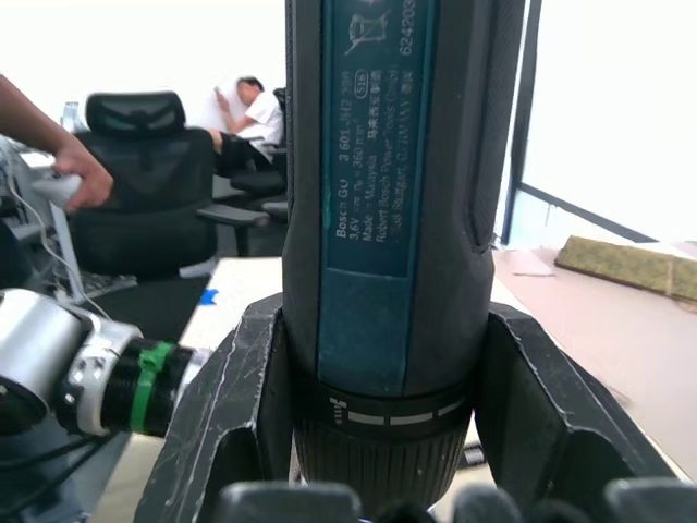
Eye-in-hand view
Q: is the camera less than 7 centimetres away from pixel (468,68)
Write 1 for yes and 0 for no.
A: 1
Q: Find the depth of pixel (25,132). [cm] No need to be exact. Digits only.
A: 63
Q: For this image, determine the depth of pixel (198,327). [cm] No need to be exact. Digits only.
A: 45
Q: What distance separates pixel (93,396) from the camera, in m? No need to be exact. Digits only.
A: 0.24
